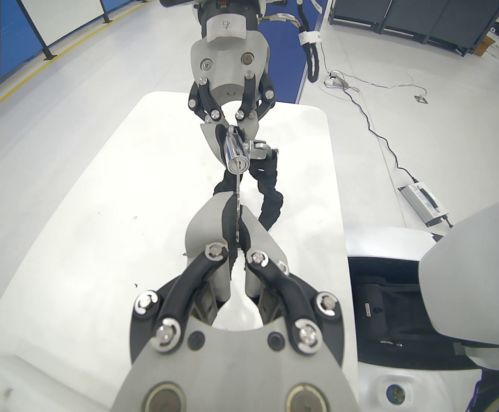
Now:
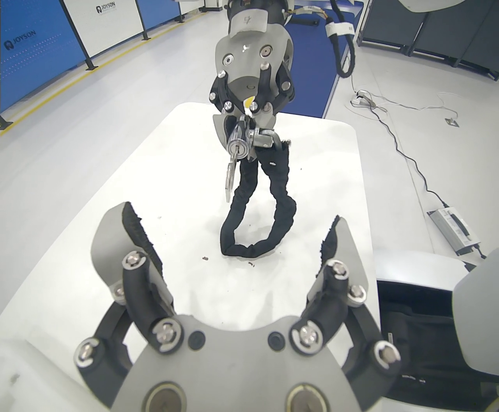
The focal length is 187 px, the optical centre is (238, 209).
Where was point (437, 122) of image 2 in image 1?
[407, 100]
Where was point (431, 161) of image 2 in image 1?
[401, 139]
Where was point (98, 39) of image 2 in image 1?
[55, 27]
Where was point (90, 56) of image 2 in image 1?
[47, 44]
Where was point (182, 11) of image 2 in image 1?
out of view
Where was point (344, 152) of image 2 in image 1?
[317, 137]
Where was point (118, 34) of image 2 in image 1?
[76, 19]
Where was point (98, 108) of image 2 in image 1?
[60, 101]
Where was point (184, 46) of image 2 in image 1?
[149, 28]
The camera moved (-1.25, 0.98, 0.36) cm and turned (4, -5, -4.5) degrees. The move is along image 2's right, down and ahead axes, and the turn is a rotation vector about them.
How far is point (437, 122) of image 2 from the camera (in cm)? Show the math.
Match in image 1: (407, 100)
Lens distortion: too large to triangulate
Depth ≈ 165.2 cm
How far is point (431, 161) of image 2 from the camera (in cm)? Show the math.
Match in image 1: (401, 139)
Lens distortion: too large to triangulate
Depth ≈ 134.7 cm
